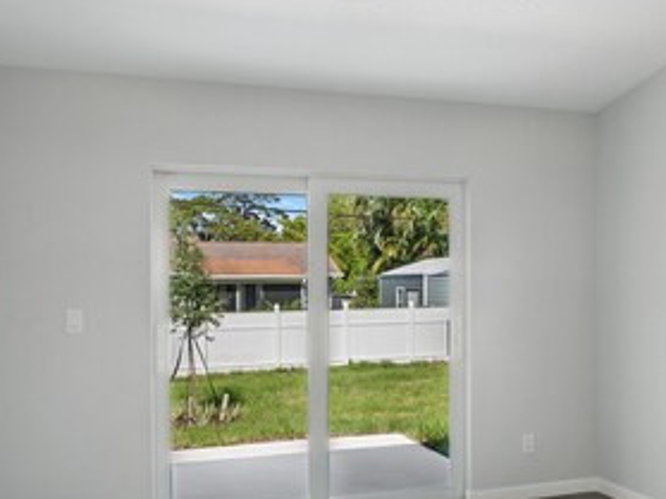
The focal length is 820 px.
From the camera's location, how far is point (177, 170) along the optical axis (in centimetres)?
471

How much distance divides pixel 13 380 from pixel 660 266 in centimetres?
354

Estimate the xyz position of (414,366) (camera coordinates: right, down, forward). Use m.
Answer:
(0.51, 0.73, 5.02)

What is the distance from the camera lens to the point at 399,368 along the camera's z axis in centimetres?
500

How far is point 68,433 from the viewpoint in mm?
4443

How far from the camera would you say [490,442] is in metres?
4.99

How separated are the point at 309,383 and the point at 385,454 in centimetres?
68

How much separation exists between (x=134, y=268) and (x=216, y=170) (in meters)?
0.70

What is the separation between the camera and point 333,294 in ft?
16.1

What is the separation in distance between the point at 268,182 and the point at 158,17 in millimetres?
1186

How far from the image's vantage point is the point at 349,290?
4.92 m

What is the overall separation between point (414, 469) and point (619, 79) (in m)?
2.69

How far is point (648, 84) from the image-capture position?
15.4 ft

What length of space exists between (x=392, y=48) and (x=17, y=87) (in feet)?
6.25

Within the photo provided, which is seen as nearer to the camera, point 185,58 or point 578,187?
point 185,58

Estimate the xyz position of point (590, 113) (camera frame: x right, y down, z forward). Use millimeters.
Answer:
(1696, -898, 5229)

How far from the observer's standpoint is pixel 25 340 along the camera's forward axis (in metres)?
4.42

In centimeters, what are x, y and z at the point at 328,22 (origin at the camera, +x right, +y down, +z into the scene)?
(-1, -109, 405)

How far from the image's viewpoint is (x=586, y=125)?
5.23m
